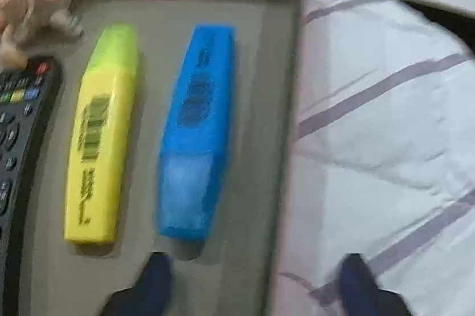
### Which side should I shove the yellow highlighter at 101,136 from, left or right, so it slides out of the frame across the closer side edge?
right

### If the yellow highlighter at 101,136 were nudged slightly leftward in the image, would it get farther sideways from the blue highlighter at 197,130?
yes

